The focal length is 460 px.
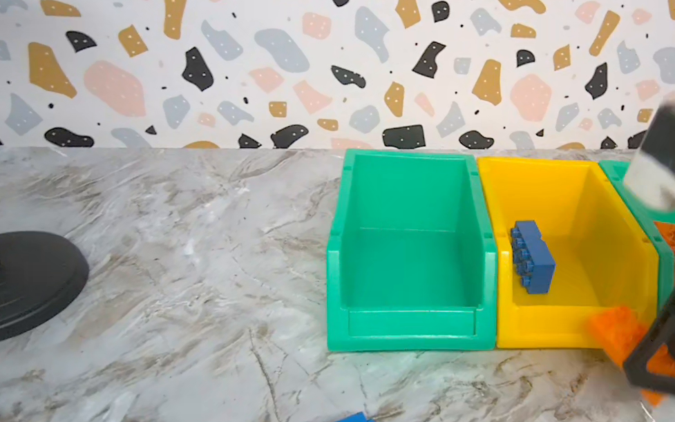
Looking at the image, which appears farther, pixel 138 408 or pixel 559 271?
pixel 559 271

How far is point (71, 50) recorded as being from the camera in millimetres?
603

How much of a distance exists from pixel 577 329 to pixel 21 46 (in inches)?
24.60

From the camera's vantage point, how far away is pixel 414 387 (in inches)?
12.36

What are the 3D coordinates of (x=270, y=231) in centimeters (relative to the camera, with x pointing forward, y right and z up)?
(47.3, -5.9, -2.1)

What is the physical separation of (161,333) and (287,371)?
0.10 m

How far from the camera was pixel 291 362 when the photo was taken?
343 mm

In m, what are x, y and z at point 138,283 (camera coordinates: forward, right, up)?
(0.421, -0.156, -0.059)

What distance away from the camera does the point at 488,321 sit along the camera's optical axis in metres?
0.31

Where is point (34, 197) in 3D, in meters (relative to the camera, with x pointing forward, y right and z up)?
(0.530, -0.281, 0.006)

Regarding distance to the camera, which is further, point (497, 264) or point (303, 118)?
point (303, 118)

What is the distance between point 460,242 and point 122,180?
14.11 inches

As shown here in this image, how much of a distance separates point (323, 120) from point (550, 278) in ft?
1.19

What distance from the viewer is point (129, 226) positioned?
48.5cm

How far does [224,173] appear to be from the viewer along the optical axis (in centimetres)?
56.0

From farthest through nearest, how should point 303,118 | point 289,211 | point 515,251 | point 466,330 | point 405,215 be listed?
point 303,118, point 289,211, point 405,215, point 515,251, point 466,330

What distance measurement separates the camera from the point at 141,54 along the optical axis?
0.60 metres

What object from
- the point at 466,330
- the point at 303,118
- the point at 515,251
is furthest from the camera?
the point at 303,118

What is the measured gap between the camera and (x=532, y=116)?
0.62 metres

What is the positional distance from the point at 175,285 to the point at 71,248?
9.4 cm

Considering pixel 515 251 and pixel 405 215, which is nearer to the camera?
pixel 515 251

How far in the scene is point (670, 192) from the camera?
0.21 meters

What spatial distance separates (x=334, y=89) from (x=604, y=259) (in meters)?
0.38
